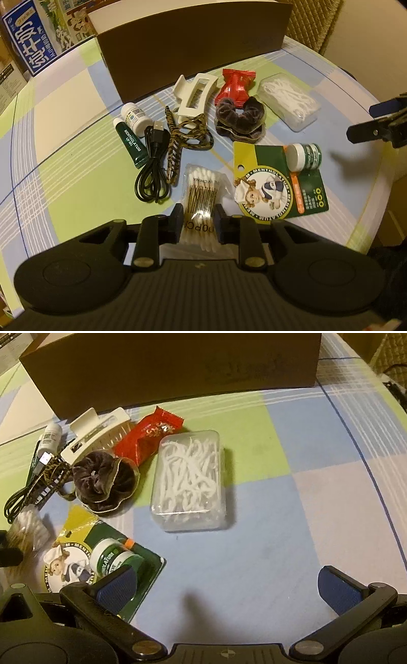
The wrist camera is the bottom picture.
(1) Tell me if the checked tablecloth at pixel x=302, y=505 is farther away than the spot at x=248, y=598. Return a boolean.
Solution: true
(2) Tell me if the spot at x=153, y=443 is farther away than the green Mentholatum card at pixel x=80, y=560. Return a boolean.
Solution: true
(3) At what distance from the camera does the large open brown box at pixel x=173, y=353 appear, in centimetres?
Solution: 25.9 cm
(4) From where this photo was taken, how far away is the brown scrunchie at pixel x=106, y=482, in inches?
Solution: 9.2 in
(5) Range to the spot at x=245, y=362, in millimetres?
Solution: 268 mm
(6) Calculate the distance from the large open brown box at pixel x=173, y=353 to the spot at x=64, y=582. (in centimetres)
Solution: 24.7 cm
